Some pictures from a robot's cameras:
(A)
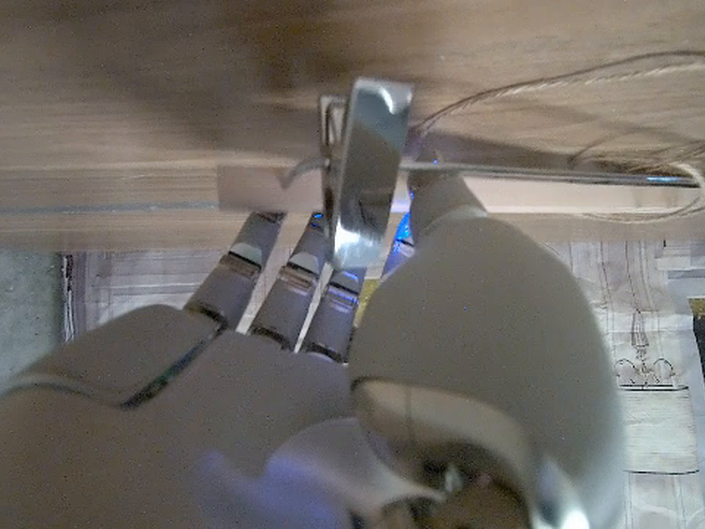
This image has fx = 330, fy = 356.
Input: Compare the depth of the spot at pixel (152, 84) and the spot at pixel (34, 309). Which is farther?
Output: The spot at pixel (34, 309)
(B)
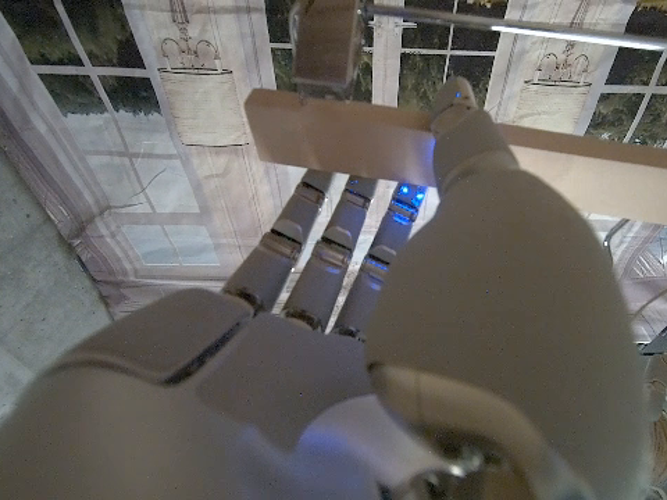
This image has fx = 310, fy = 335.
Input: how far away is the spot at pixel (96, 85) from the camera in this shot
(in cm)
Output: 55 centimeters
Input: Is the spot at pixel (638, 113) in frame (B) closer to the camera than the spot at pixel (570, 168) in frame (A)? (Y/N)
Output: N
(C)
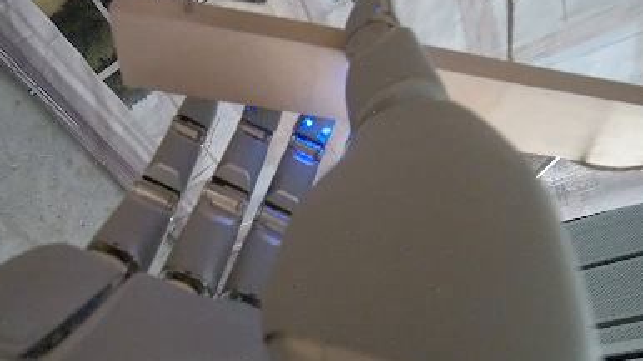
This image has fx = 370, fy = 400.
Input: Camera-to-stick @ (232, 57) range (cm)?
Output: 13 centimeters
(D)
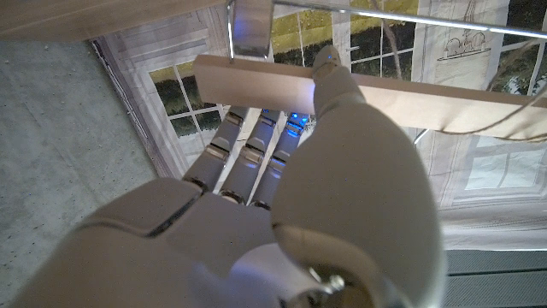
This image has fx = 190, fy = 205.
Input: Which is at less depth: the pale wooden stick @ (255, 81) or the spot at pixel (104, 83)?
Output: The pale wooden stick @ (255, 81)
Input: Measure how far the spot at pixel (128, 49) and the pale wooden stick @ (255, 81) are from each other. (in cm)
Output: 59 centimeters
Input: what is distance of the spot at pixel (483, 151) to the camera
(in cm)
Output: 55 centimeters
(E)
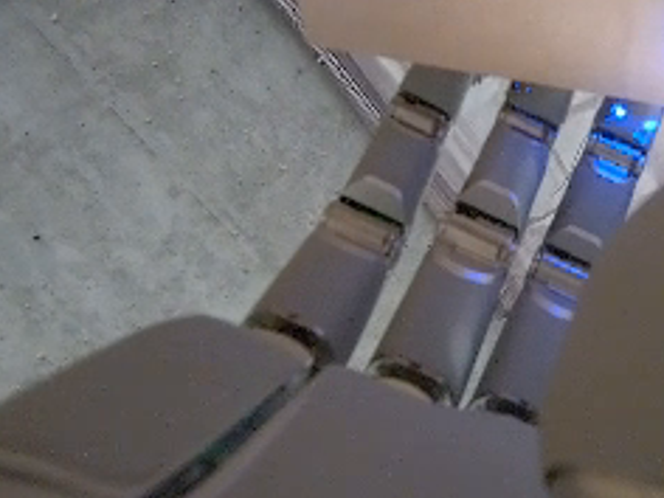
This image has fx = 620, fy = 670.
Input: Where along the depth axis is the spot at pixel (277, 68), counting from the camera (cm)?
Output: 78 centimeters
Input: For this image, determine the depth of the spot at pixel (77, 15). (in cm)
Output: 67 centimeters
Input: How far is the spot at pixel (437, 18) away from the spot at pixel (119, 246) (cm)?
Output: 55 centimeters
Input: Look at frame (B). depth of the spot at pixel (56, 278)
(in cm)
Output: 78 centimeters
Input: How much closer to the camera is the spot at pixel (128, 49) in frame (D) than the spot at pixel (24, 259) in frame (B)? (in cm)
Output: 20 centimeters
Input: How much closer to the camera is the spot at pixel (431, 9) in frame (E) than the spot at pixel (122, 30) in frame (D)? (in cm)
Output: 35 centimeters
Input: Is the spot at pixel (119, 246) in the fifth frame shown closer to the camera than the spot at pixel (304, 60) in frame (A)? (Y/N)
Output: N
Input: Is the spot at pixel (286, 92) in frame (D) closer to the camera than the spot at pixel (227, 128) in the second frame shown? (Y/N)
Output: Y
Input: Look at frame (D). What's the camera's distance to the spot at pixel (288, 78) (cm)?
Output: 12 centimeters
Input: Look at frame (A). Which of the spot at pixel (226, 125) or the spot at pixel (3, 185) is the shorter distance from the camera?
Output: The spot at pixel (226, 125)
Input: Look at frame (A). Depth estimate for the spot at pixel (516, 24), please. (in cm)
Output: 10 centimeters
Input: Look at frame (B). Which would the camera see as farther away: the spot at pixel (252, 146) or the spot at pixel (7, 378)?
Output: The spot at pixel (7, 378)
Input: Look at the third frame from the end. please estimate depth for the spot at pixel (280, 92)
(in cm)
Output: 14 centimeters
